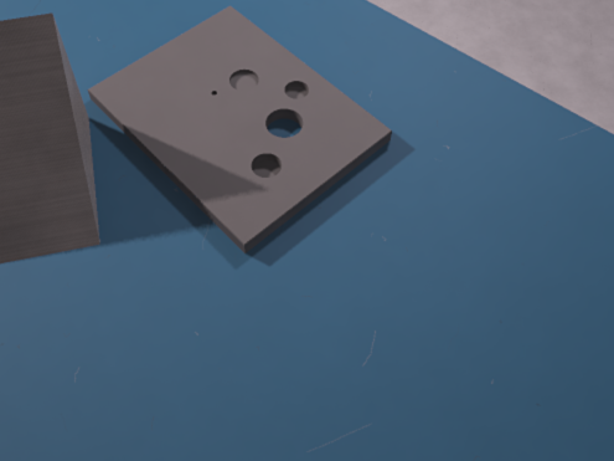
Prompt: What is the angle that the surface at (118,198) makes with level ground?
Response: Approx. 0 degrees

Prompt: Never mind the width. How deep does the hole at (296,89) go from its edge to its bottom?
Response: Approx. 0.5 cm

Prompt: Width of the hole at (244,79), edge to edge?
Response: Approx. 2.0 cm

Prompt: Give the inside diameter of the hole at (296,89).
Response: Approx. 1.6 cm

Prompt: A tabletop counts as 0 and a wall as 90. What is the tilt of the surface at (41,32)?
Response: Approx. 42 degrees

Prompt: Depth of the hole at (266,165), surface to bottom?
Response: Approx. 0.7 cm

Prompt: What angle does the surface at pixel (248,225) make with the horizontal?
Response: Approx. 0 degrees

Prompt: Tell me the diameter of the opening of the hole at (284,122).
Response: Approx. 2.4 cm

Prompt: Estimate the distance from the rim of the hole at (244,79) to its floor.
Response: Approx. 0.3 cm

